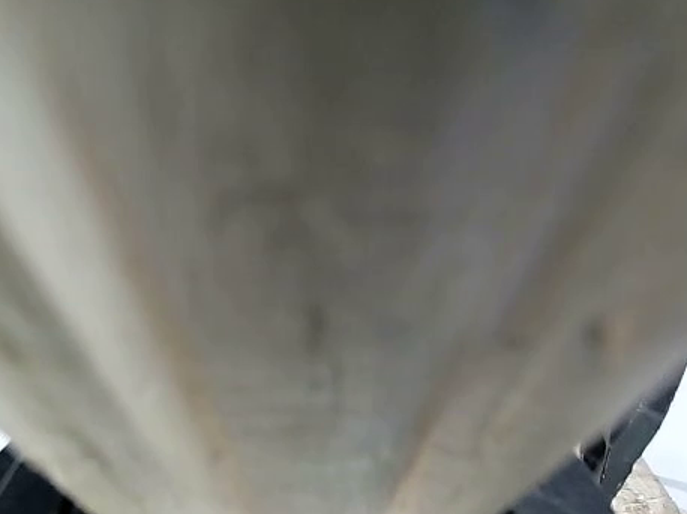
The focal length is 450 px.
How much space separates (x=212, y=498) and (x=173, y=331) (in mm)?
33

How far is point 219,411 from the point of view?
0.061 meters

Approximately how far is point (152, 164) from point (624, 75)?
6.9 centimetres

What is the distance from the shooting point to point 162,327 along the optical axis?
63mm

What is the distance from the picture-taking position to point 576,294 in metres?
0.071

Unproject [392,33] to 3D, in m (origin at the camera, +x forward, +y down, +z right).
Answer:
(0.064, -0.030, 0.006)

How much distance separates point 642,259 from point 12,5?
102mm

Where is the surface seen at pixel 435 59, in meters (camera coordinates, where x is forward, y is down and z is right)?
(0.065, -0.026, 0.012)

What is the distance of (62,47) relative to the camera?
0.065m

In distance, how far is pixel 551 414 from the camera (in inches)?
2.77

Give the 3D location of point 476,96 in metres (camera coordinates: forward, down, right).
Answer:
(0.066, -0.022, 0.018)

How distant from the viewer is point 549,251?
7.0 cm

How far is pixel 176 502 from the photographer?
72 millimetres

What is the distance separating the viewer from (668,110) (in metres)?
0.075

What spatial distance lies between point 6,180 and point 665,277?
0.104 metres

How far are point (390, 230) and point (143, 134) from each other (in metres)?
0.038

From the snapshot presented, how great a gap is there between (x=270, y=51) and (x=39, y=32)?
3.5cm

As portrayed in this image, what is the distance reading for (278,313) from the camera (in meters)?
0.071
